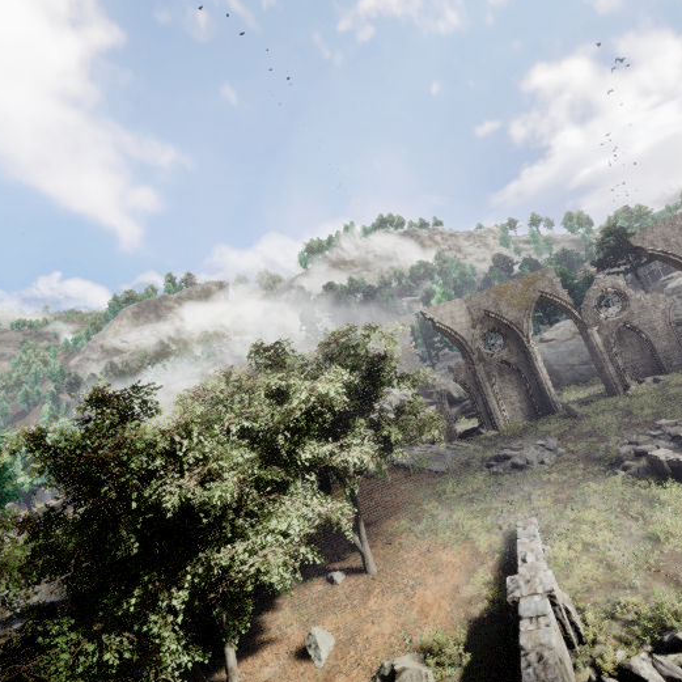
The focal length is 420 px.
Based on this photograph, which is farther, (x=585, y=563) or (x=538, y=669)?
(x=585, y=563)

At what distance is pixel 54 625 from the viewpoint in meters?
9.88

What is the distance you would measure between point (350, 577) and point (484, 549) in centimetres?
553

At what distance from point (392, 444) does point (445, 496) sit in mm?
6001

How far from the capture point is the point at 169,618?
889 centimetres

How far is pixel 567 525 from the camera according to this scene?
16434 millimetres

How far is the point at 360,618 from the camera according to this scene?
15277 millimetres

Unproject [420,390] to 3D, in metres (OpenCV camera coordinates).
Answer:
(9.02, 5.48, 47.81)

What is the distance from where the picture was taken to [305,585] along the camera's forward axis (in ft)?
59.9

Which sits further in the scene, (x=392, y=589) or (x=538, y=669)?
(x=392, y=589)

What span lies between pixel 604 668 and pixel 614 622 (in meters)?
1.64

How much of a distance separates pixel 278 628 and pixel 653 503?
14318mm

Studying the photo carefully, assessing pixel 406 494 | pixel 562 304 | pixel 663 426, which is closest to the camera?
pixel 663 426

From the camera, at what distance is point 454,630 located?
13390 millimetres

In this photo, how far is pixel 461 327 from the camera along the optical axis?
102 feet

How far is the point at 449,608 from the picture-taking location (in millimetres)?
14366

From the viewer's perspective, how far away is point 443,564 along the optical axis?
54.6 feet

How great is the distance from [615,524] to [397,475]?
13.2 m

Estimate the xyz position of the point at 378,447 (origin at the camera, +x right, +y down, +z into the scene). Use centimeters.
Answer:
(157, 430, 1760)

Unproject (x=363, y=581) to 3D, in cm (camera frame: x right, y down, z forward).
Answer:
(88, 940, 1723)

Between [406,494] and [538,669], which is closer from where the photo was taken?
[538,669]

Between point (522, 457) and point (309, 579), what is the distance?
12.2 metres

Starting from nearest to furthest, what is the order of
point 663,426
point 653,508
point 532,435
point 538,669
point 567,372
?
point 538,669 < point 653,508 < point 663,426 < point 532,435 < point 567,372
